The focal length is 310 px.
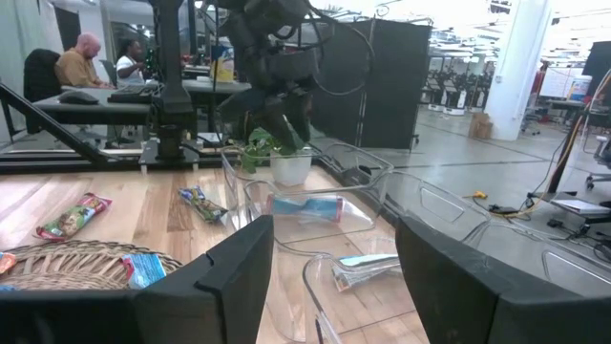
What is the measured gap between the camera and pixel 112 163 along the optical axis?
665 mm

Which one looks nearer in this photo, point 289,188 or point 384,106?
point 289,188

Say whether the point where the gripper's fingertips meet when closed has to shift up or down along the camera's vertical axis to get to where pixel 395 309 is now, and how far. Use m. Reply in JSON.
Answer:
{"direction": "down", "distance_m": 0.131}

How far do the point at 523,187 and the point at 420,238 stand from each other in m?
3.825

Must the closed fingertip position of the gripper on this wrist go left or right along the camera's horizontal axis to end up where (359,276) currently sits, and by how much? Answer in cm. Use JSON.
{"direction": "right", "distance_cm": 5.3}

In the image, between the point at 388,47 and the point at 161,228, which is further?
the point at 388,47

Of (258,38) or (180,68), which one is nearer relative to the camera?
(258,38)

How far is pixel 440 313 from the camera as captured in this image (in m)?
0.078

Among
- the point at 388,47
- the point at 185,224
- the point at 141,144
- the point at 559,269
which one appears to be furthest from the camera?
the point at 388,47

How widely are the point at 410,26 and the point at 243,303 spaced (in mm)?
3952

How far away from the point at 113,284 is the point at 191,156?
0.423 metres

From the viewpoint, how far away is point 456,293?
7.1 centimetres

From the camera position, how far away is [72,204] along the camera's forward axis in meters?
0.508

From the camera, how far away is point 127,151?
0.740m

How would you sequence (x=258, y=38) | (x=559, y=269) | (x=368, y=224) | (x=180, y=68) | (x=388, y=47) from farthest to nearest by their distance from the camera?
(x=388, y=47) > (x=180, y=68) > (x=368, y=224) > (x=258, y=38) > (x=559, y=269)

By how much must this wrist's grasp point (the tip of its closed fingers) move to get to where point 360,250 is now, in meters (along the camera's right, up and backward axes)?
(0.067, -0.094, -0.342)

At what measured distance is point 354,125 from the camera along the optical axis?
12.895 ft

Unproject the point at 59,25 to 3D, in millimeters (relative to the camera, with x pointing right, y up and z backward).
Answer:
(-3130, 1873, -3869)

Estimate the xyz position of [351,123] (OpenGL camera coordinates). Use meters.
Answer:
(0.566, 0.636, -3.944)

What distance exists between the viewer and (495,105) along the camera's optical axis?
4240 mm

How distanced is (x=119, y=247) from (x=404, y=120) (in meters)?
3.793

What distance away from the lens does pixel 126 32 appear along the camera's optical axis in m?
3.571

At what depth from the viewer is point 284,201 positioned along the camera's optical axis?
501mm

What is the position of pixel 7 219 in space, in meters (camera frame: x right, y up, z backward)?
(-0.440, -0.067, -0.450)

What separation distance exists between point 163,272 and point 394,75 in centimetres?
373.4

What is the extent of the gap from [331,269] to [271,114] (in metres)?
0.228

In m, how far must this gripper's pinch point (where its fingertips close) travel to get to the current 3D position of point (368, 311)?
0.267
